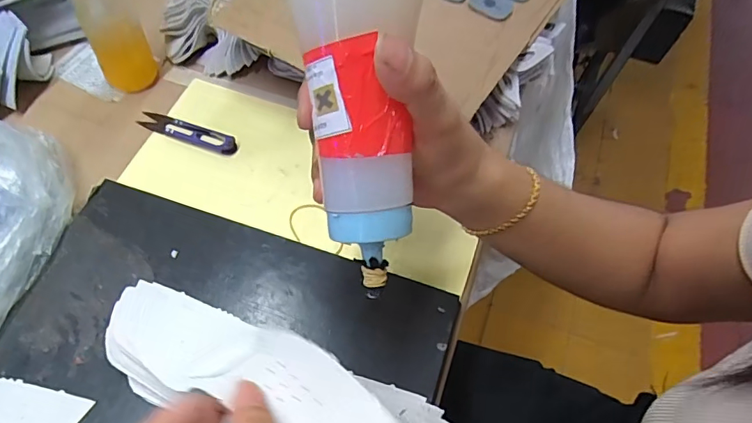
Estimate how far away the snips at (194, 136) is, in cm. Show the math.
Edge pixels: (140, 120), (237, 151)
Physical size ≈ 9.6 cm
Size in pixels = √((237 - 140)² + (151 - 120)²) = 102 px
Focal length ≈ 470 px
Depth = focal length × physical size / size in pixels = 470 × 9.6 / 102 = 44.2 cm
